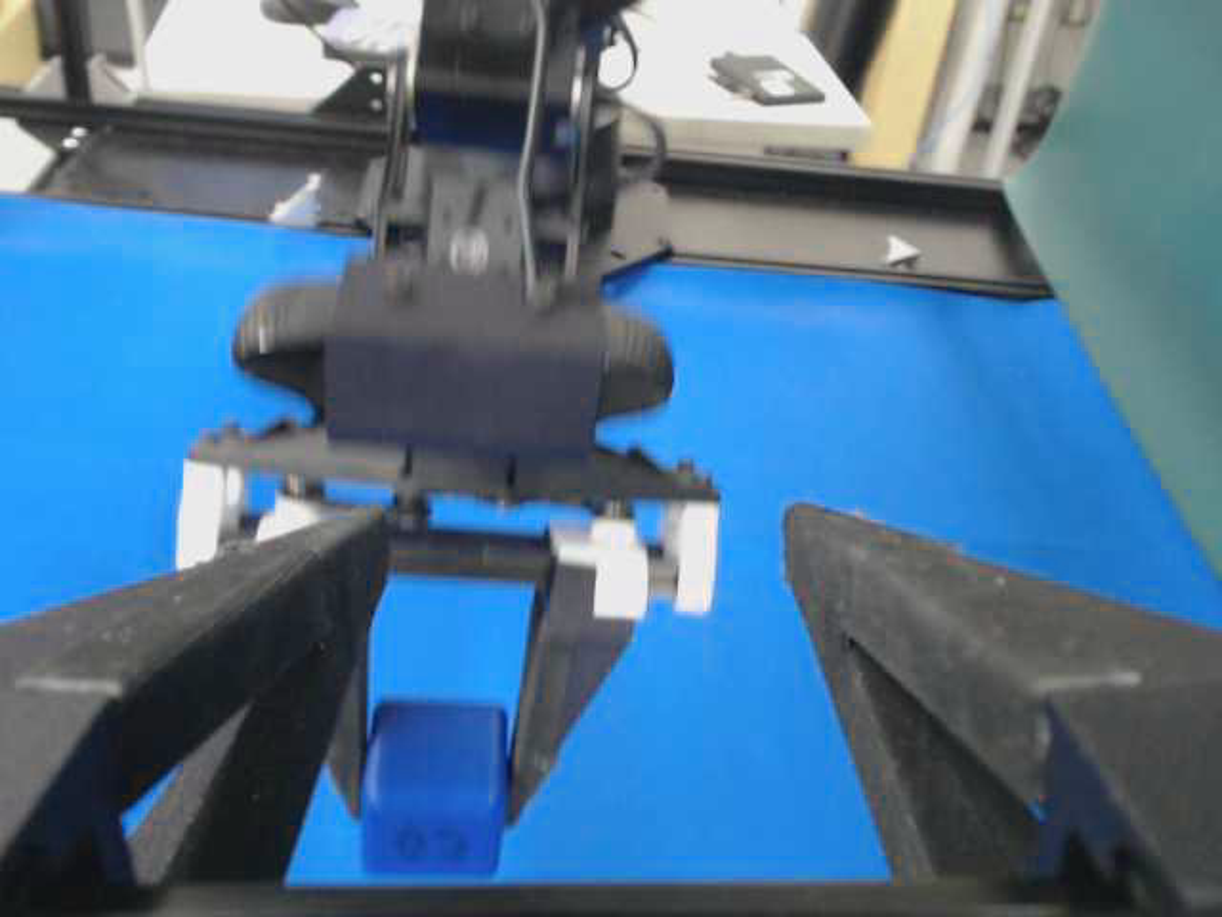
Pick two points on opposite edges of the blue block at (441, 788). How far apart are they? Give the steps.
Actual size ≈ 3.1 cm
Edges: (363, 787), (506, 789)
Apparent size = √((506 − 363)² + (789 − 787)²) = 143 px
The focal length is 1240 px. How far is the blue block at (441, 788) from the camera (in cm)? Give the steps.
Distance = focal length × actual size ÷ apparent size = 1240 × 3.1 ÷ 143 = 26.9 cm
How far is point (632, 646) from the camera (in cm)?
53.6
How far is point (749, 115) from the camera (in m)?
1.130
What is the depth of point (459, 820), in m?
0.271
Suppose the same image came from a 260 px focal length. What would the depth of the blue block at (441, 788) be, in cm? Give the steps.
Distance = focal length × actual size ÷ apparent size = 260 × 3.1 ÷ 143 = 5.6 cm
